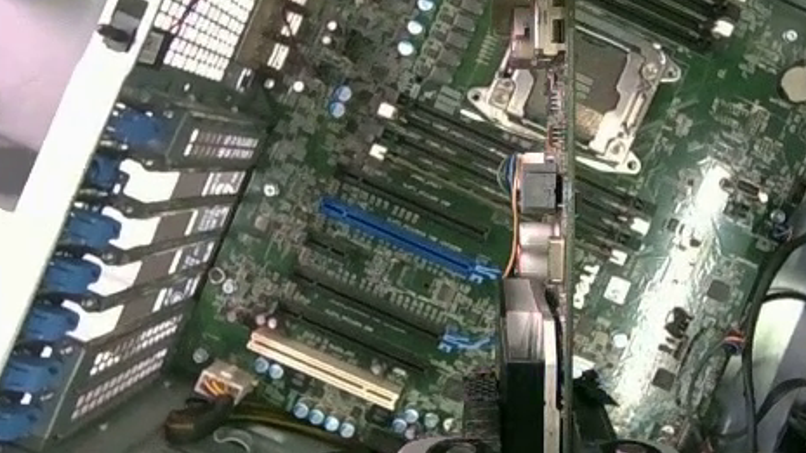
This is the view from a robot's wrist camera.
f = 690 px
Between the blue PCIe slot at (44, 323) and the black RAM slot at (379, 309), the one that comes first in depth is the blue PCIe slot.
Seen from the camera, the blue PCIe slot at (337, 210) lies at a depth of 37.0 cm.
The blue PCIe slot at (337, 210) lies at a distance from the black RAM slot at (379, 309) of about 5.9 cm.
